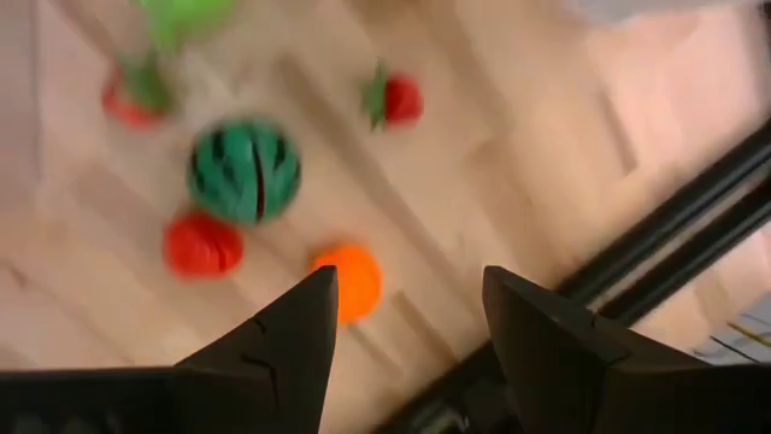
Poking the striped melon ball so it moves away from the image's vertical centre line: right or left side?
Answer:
right
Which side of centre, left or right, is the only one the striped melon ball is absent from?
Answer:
right
